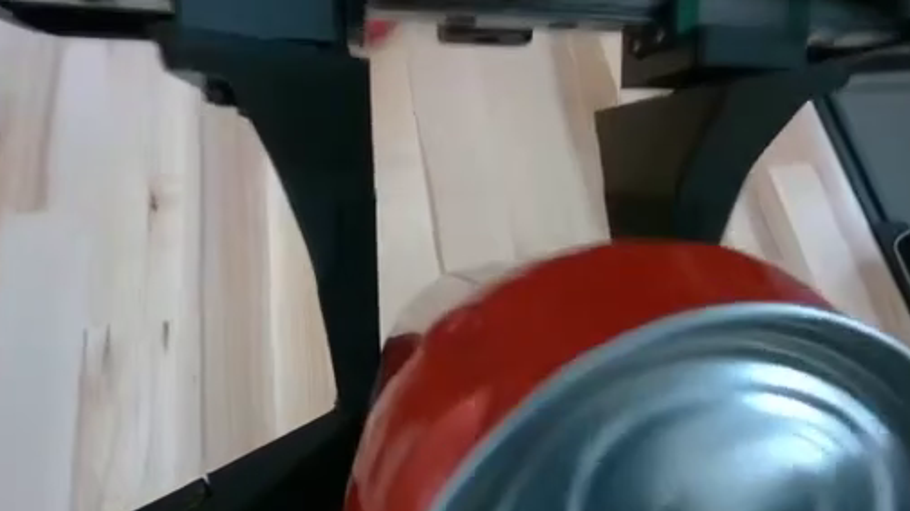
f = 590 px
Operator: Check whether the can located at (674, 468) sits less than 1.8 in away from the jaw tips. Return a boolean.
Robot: False
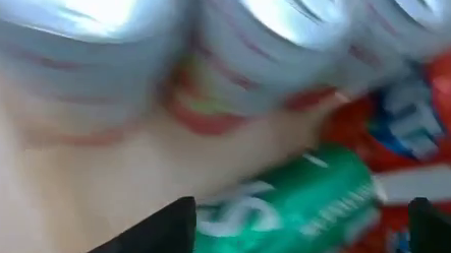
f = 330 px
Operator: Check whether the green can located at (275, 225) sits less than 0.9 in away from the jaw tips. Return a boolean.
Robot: False
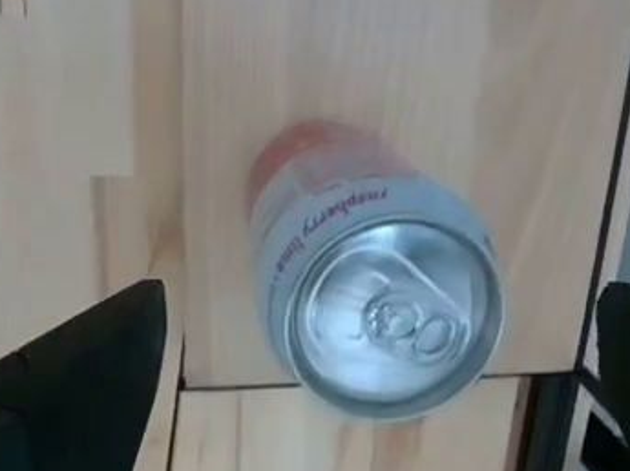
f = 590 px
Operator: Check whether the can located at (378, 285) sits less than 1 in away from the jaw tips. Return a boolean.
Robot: False
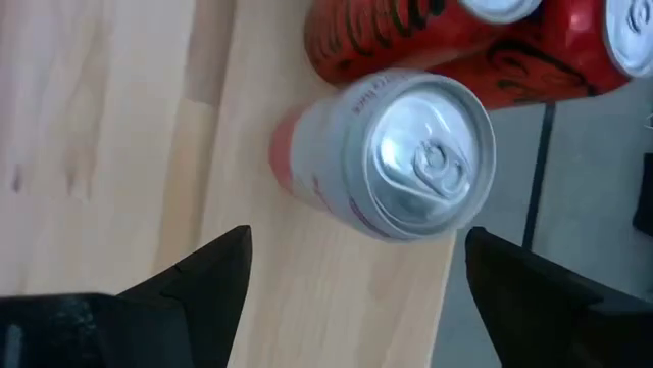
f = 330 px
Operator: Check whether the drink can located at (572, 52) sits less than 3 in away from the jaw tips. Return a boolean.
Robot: False
